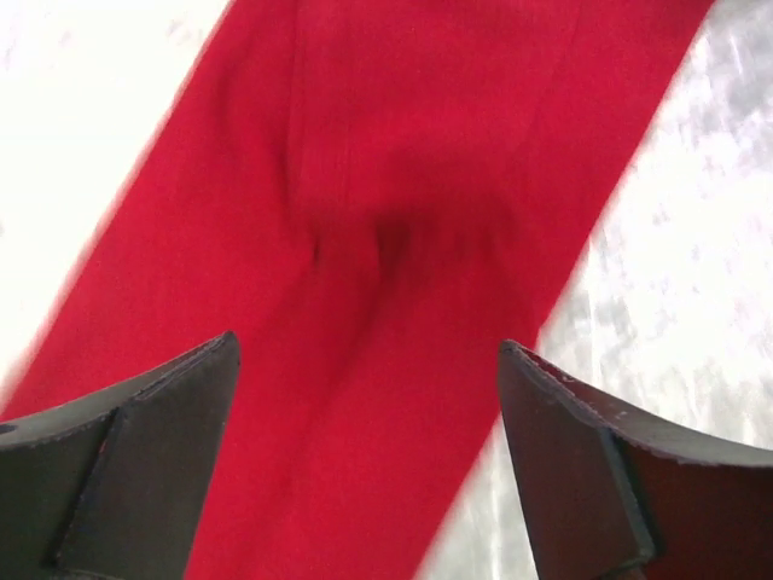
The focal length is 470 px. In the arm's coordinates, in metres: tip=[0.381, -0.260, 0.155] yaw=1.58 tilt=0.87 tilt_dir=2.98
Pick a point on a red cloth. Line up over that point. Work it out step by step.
Red cloth: at (375, 181)
Going straight down, the gripper lands at: (331, 316)
Gap right in the picture ≈ 0.024 m
Gap up in the picture ≈ 0.079 m
Picture right, in the arm's axes = (cos(yaw), sin(yaw)) = (cos(1.58), sin(1.58)) = (-0.009, 1.000)
Picture up, in the arm's axes = (-sin(yaw), cos(yaw)) = (-1.000, -0.009)
Move = gap right × picture right + gap up × picture up = 0.024 × (-0.009, 1.000) + 0.079 × (-1.000, -0.009) = (-0.079, 0.023) m
Target = tip + move = (0.381, -0.260) + (-0.079, 0.023) = (0.302, -0.237) m
Length of the move = √((-0.079)² + 0.023²) = 0.082 m
Lined up already (within 0.02 m)? 0.082 ≥ 0.02, so no
